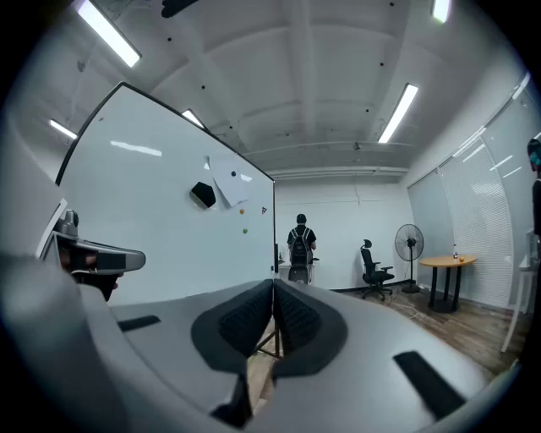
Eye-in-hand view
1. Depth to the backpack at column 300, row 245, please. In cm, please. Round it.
198 cm
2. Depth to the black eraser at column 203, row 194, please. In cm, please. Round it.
52 cm
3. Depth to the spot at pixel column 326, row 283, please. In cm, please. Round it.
268 cm
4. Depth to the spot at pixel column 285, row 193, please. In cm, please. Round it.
345 cm
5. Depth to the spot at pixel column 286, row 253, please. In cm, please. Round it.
305 cm
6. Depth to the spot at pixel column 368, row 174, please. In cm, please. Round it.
264 cm
